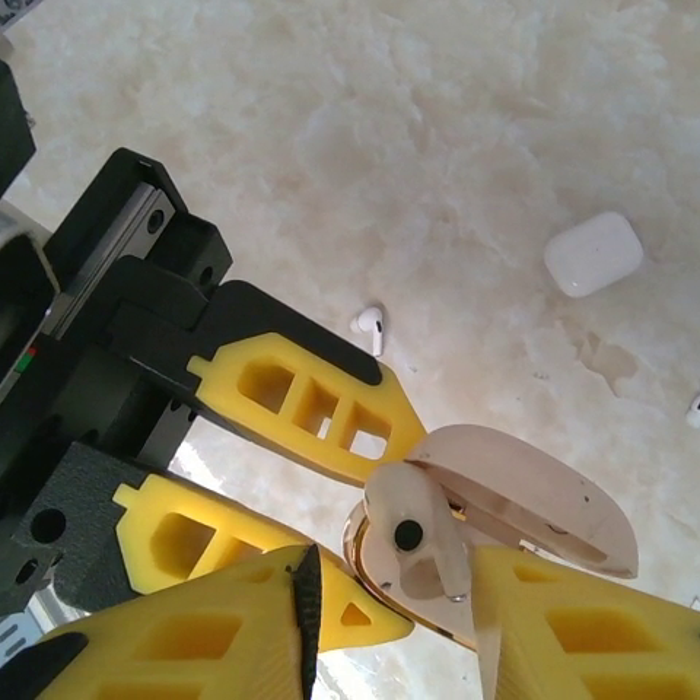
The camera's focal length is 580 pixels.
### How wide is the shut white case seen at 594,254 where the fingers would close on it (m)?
0.059

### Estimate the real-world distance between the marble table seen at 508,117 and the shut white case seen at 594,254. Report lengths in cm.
12.3

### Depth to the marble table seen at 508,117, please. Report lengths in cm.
41.1

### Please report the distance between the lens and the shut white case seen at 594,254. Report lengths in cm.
36.9

